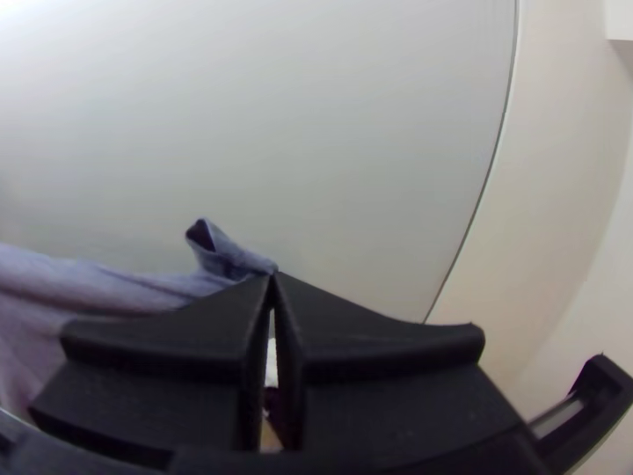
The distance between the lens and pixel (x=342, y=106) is 23.5 in.
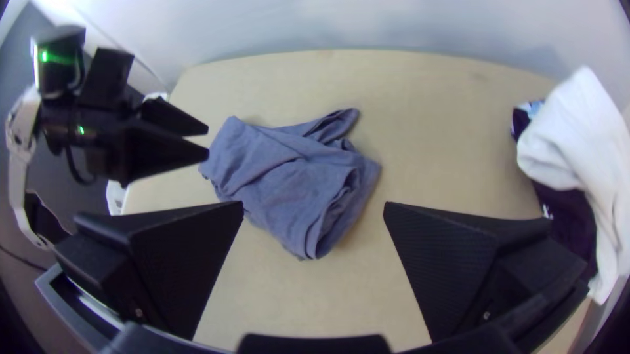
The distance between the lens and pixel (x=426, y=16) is 12.6 in.
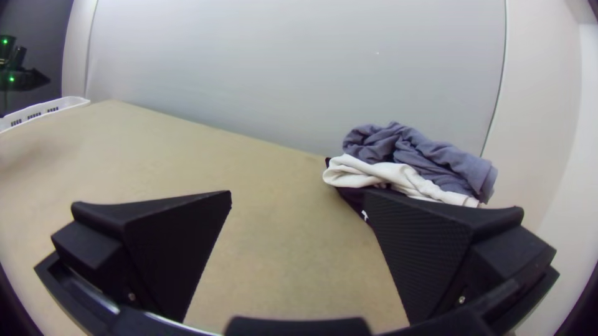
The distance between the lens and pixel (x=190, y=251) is 2.6 in.
